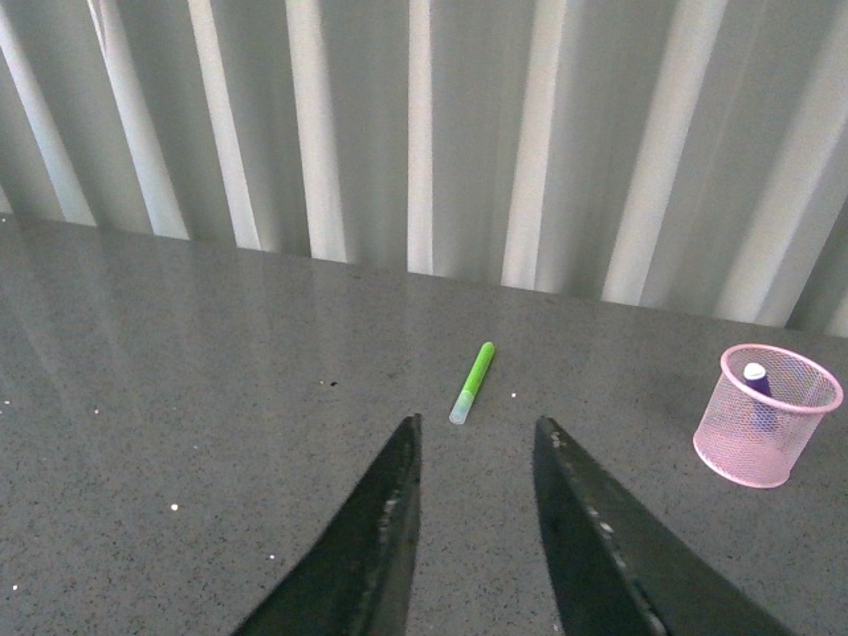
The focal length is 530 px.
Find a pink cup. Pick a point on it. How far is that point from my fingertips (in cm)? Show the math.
Where the fingertips would meet: pixel (469, 437), depth ≈ 10.2 cm
Pink cup: pixel (751, 436), depth ≈ 43.0 cm
Ahead = object depth - fingertip depth = 43.0 - 10.2 = 32.8 cm
Right of the fingertips ≈ 26.1 cm
Down from the fingertips ≈ 7.0 cm
Straight-line distance = sqrt(ahead^2 + right^2 + down^2) = sqrt(32.8^2 + 26.1^2 + 7.0^2) = 42.5 cm
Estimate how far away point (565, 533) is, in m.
0.080
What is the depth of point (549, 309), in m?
0.706
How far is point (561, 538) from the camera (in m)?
0.082
